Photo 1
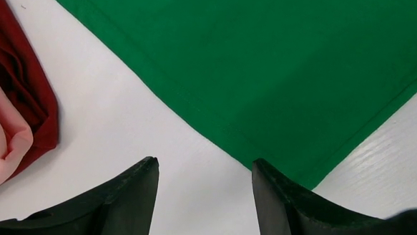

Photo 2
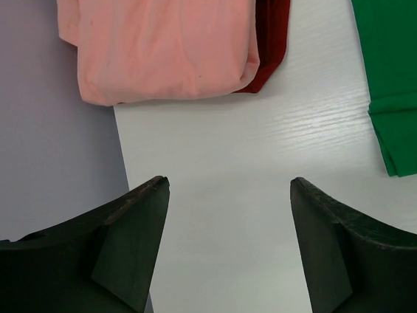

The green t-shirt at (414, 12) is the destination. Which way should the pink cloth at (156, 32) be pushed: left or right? right
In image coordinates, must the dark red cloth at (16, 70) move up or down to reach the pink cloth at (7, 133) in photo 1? down
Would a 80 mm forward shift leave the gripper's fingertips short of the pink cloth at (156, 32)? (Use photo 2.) yes
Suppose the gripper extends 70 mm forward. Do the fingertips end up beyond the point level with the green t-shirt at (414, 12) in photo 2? no
